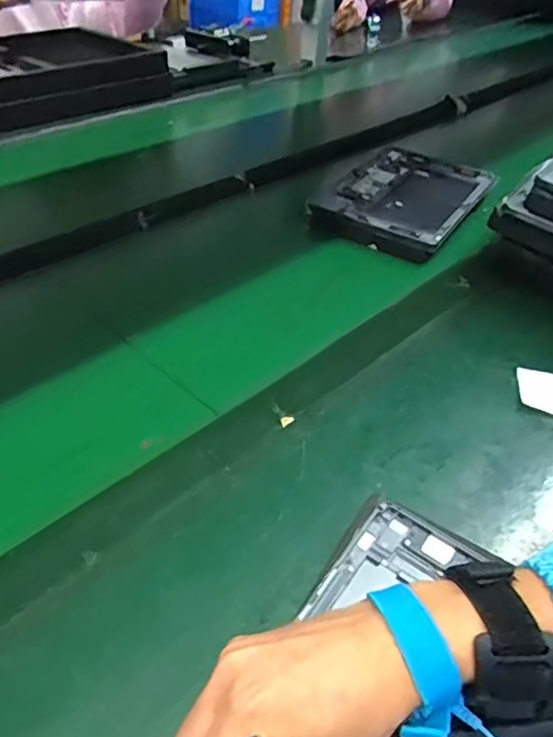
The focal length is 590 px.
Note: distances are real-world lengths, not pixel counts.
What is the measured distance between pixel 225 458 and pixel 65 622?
0.161m

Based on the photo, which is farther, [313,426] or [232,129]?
[232,129]

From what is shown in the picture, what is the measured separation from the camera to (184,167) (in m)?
1.318

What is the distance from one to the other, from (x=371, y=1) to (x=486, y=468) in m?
1.757

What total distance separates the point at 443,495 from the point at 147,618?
0.758ft

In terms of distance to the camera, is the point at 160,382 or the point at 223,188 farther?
the point at 223,188

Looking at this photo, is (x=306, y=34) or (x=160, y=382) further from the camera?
(x=306, y=34)

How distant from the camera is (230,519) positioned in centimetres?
41.0

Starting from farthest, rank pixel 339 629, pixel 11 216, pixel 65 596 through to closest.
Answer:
pixel 11 216
pixel 65 596
pixel 339 629

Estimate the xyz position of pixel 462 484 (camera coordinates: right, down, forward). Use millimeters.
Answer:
(142, 89, 455)

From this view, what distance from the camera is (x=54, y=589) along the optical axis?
355 mm

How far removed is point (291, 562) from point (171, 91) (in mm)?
953

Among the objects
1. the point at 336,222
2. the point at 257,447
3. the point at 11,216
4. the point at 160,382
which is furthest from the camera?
the point at 11,216

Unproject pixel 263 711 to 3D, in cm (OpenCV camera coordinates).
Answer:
(-0.5, 13.5, 22.9)

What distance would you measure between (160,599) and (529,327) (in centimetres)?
44.8

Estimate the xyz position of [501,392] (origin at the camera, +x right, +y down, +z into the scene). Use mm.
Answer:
(199, 22, 532)

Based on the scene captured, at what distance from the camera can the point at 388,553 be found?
373 millimetres

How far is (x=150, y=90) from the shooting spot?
42.27 inches

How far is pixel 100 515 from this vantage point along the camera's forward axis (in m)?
0.396

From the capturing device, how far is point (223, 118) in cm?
130.8

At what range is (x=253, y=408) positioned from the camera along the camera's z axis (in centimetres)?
48.4

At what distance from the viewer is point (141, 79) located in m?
1.060

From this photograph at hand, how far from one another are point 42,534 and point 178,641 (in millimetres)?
118
